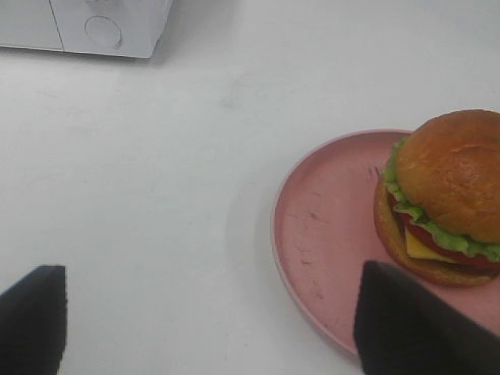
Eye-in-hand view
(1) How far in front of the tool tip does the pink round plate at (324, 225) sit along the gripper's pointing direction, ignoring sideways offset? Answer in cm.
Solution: It's 25.9 centimeters.
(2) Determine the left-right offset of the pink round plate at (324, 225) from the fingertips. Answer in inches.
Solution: 3.7 inches right to line up with the pink round plate at (324, 225).
